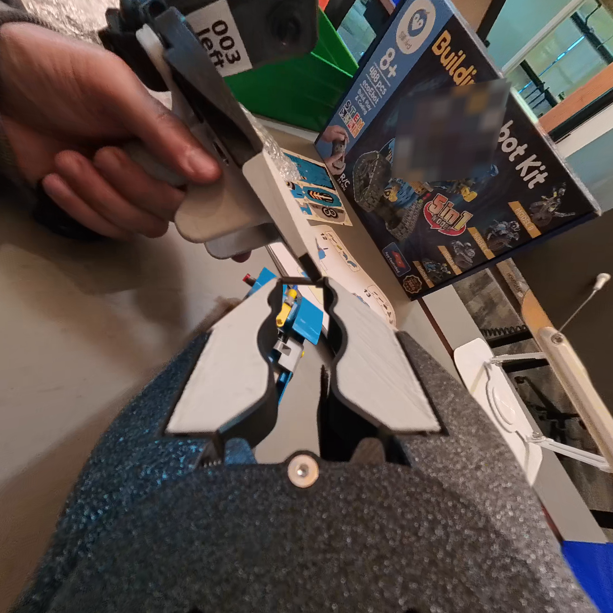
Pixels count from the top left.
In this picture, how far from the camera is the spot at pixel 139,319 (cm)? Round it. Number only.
18
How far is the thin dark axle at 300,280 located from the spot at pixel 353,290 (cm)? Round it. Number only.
18
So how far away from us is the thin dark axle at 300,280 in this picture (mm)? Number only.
145
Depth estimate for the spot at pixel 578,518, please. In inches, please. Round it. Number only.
18
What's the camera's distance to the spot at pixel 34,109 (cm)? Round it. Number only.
13
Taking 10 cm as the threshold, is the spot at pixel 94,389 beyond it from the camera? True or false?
True
